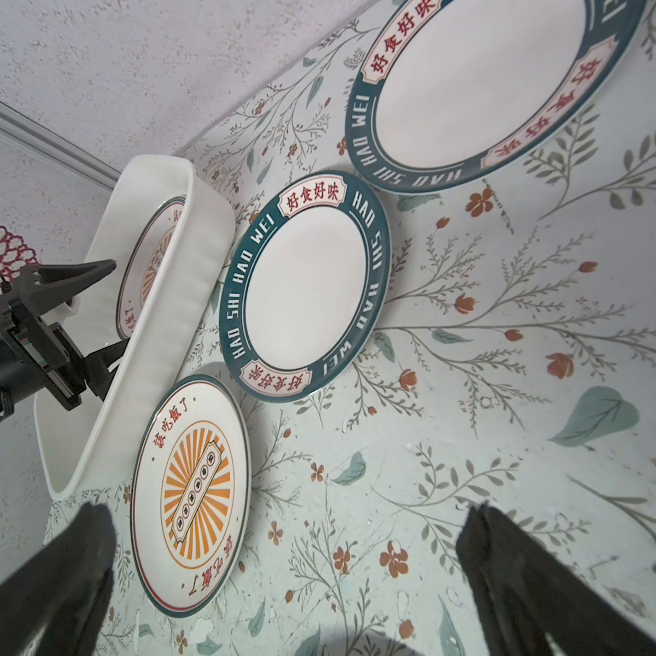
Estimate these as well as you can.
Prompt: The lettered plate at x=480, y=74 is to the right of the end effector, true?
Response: Yes.

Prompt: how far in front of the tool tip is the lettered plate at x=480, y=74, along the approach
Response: 0.219 m.

